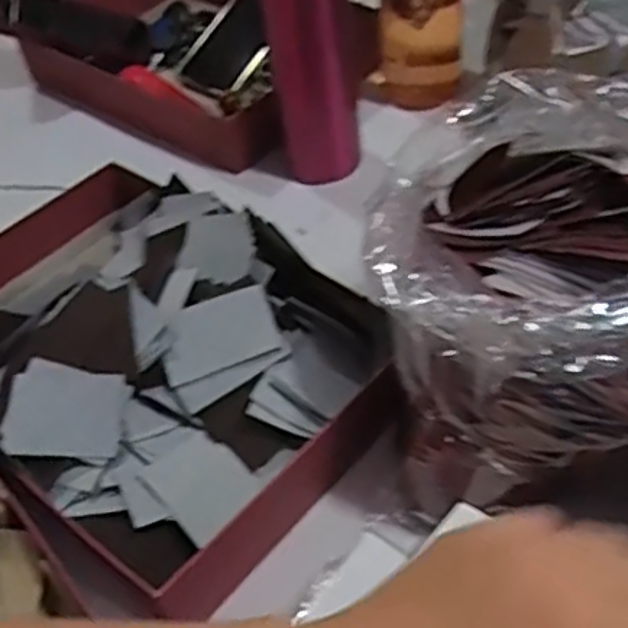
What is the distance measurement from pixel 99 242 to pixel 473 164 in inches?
11.96

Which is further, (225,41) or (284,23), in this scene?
(225,41)

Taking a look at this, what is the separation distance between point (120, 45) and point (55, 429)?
24.63 inches

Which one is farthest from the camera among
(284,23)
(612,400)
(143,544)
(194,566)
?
(284,23)

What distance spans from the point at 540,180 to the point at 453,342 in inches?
4.68

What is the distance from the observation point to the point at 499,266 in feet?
1.308

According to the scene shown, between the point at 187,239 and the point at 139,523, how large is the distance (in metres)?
0.196

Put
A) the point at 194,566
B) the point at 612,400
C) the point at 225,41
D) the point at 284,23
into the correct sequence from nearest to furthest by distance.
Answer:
the point at 612,400
the point at 194,566
the point at 284,23
the point at 225,41

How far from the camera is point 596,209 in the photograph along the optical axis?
424 millimetres

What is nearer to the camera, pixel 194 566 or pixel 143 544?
pixel 194 566

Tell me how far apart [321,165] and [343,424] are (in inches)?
10.78

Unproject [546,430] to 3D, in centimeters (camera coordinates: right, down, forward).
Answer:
(10.5, 5.3, 36.9)

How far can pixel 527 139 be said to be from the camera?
0.471 metres

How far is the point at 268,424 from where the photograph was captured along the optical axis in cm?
45.4

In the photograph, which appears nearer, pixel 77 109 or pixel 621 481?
pixel 621 481

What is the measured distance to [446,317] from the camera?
368mm

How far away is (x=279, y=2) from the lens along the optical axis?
1.863 feet

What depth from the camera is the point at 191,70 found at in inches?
29.93

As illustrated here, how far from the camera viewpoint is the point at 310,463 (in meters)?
0.440

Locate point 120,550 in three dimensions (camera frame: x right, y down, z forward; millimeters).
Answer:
(-103, 126, 438)

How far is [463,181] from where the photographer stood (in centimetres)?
47.2

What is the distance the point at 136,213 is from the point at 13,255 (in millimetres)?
93

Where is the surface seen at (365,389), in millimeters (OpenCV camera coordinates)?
(28, 42, 449)
